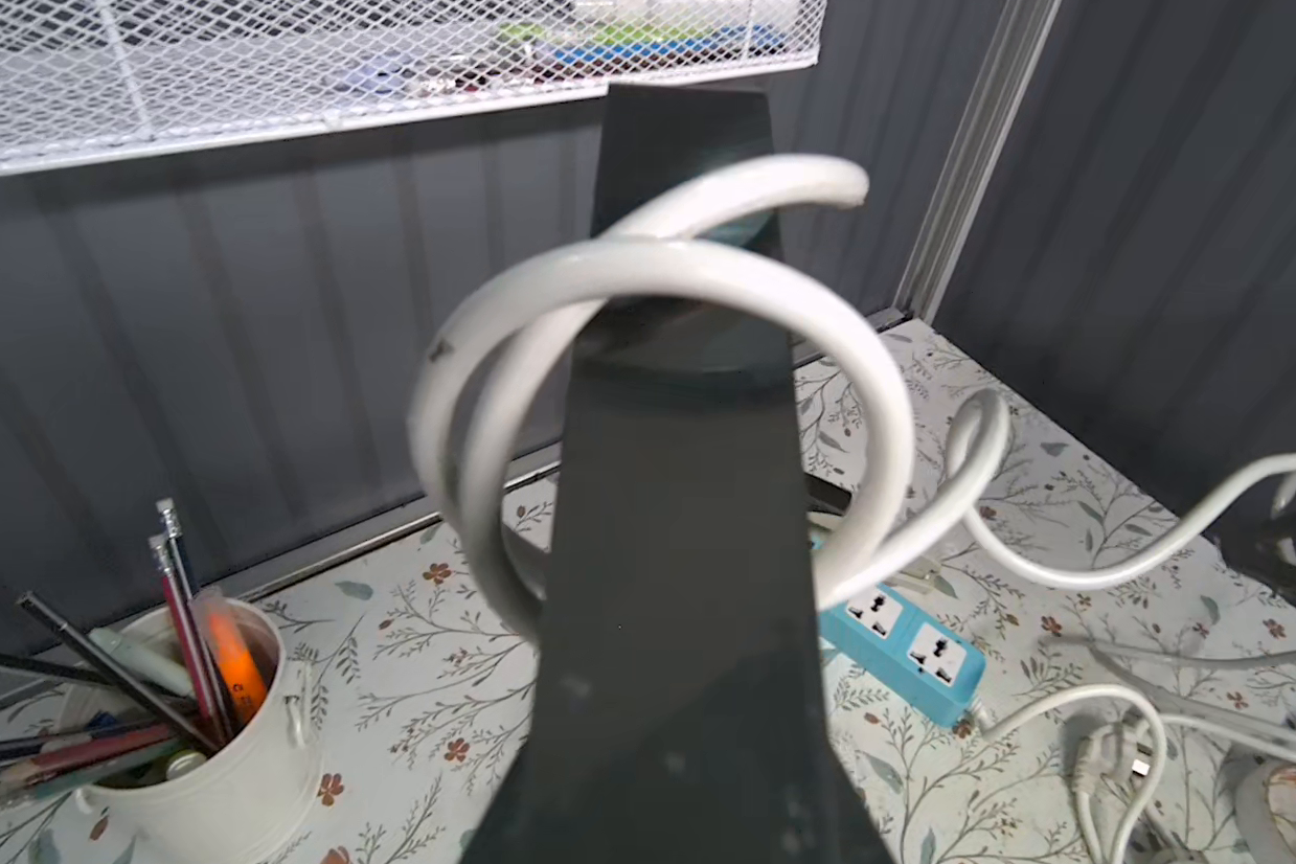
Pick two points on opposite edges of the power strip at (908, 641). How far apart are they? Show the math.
True size: about 5.7 cm
Endpoints: (880, 680), (929, 615)
Size in the image = sqrt((929 - 880)^2 + (680 - 615)^2) = 81 px
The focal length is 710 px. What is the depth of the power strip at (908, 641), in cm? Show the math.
Depth = focal length * true size / size in the image = 710 * 5.7 / 81 = 50.0 cm
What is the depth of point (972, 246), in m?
0.805
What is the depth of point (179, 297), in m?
0.399
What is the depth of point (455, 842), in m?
0.074
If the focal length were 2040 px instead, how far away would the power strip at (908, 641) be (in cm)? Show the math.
Depth = focal length * true size / size in the image = 2040 * 5.7 / 81 = 143.6 cm
